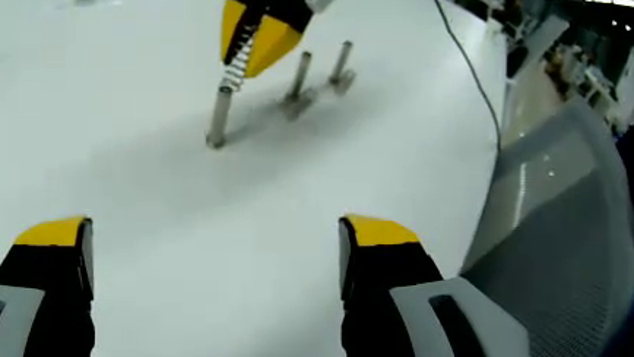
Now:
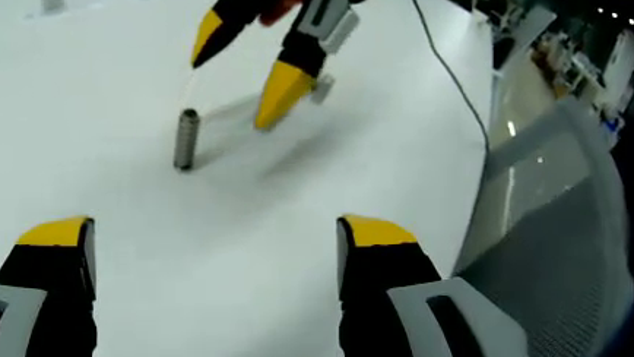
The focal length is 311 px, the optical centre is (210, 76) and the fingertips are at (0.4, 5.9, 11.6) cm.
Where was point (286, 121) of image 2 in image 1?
[309, 111]
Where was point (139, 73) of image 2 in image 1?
[168, 62]
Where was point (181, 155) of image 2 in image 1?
[214, 132]
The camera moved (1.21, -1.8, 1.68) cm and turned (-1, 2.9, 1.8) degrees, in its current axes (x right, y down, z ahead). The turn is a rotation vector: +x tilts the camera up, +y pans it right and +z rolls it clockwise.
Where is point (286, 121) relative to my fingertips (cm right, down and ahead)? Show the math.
In image 1: (309, 111)
Lens distortion: small
Without the rotation = (309, 111) rotated by (1, -2.9, -1.8) degrees = (293, 102)
Disparity in y = 102 - 121 = -19 px
Pixels from centre = 102 - 76 = 26 px
Depth = (focal length * move down - pixels from centre * move ahead) / disparity = (311 * (-1.8) - 26 * 1.68) / (-19) = (-559.8 - 43.68) / (-19) = -603.48 / (-19) = 31.8 cm
Right of the camera ≈ 7.9 cm
Down from the camera ≈ 4.8 cm
Offset = (right, down, depth) - fingertips = (7.9, 4.8, 31.8) - (0.4, 5.9, 11.6) = (7.5, -1.1, 20.2) cm
Is that point where the fingertips would close? no
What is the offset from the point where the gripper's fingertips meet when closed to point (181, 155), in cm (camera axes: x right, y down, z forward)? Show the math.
In image 1: (214, 132)
Lens distortion: small
Without the rotation = (214, 132) rotated by (1, -2.9, -1.8) degrees = (200, 127)
Disparity in y = 127 - 155 = -28 px
Pixels from centre = 127 - 76 = 51 px
Depth = (focal length * move down - pixels from centre * move ahead) / disparity = (311 * (-1.8) - 51 * 1.68) / (-28) = (-559.8 - 85.68) / (-28) = -645.48 / (-28) = 23.1 cm
Right of the camera ≈ -2.2 cm
Down from the camera ≈ 6.1 cm
Offset = (right, down, depth) - fingertips = (-2.2, 6.1, 23.1) - (0.4, 5.9, 11.6) = (-2.6, 0.2, 11.5) cm
Is that point where the fingertips would close? no
